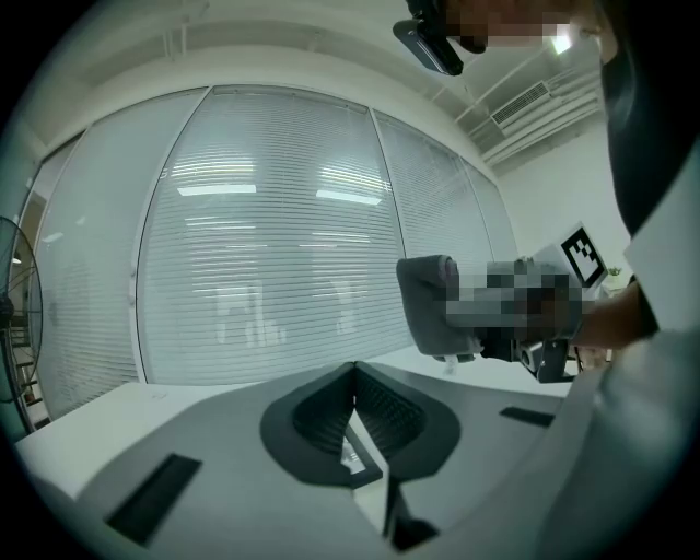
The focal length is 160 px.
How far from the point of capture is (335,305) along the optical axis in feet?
1.91

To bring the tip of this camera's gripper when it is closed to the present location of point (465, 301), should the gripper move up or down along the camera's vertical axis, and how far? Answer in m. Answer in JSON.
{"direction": "up", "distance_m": 0.034}

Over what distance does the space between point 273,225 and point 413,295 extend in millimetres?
536

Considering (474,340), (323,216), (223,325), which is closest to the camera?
(474,340)

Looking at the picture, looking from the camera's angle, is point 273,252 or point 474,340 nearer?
point 474,340

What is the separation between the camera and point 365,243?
0.66 m

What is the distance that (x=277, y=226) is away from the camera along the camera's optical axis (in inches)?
21.10

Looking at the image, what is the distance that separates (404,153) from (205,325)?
52.18 inches

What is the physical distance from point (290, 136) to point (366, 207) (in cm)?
50.4

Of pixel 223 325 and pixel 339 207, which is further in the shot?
pixel 339 207

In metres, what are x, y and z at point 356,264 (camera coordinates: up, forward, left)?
(0.063, 0.632, -0.028)

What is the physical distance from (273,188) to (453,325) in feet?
2.23

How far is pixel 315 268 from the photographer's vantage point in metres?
0.57

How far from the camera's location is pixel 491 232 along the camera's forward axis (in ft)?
3.96

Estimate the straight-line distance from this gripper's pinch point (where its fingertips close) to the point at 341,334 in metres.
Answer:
0.49

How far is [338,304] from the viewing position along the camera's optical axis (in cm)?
58.7

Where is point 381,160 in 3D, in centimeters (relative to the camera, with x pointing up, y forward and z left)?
(65.8, 77.7, -17.7)

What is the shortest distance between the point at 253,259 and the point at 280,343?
28.8 centimetres

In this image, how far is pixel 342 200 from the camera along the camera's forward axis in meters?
0.65

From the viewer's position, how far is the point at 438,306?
0.15m

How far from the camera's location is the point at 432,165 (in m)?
0.99

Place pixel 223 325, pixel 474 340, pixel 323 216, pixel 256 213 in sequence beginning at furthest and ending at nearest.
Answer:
pixel 323 216
pixel 256 213
pixel 223 325
pixel 474 340

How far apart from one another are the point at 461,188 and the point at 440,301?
1491mm

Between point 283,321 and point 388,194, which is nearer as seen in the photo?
point 283,321

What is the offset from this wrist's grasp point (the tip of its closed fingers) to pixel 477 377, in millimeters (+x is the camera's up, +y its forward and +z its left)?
(-195, 210, -318)

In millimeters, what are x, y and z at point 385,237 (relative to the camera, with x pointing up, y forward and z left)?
(187, 701, -161)

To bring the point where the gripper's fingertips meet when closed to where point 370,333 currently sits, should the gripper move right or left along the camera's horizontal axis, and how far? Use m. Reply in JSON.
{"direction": "right", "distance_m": 0.075}
